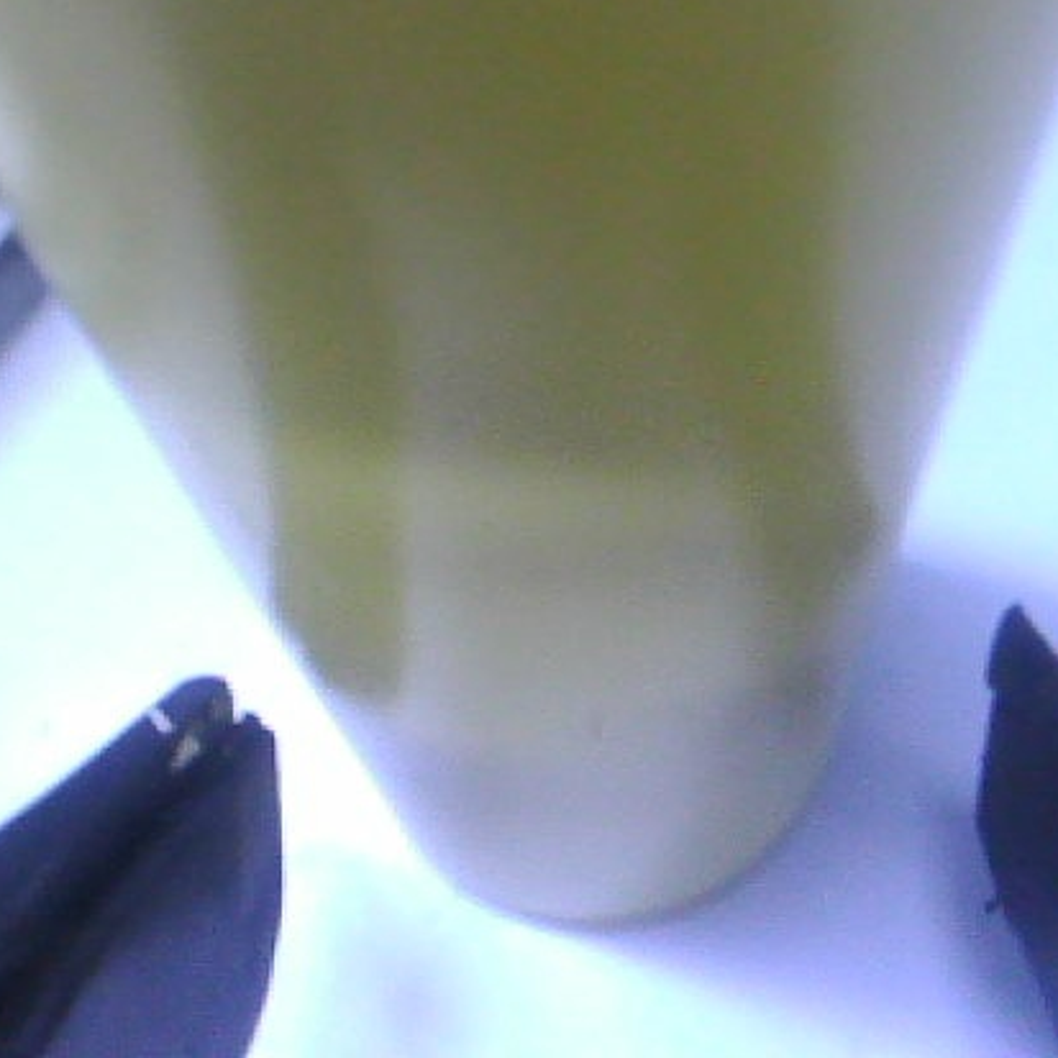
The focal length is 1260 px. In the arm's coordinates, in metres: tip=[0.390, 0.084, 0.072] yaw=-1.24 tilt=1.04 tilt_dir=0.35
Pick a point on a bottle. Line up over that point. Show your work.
Bottle: at (552, 341)
Where the gripper would land: (626, 759)
Gap right in the image ≈ -0.002 m
Gap up in the image ≈ -0.006 m (as if seen from straight overhead; perspective puts the point's pixel above the landing spot)
Image right, in the arm's axes = (cos(yaw), sin(yaw)) = (cos(-1.24), sin(-1.24)) = (0.325, -0.946)
Image up, in the arm's axes = (-sin(yaw), cos(yaw)) = (0.946, 0.325)
Move = gap right · image right + gap up · image up = -0.002 · (0.325, -0.946) + (-0.006) · (0.946, 0.325) = (-0.006, 0.000) m
Goal = tip + move = (0.390, 0.084) + (-0.006, 0.000) = (0.384, 0.084) m
Length of the move = √((-0.006)² + 0.000²) = 0.006 m
Lined up to begin with (within 0.02 m)? 0.006 < 0.02, so yes
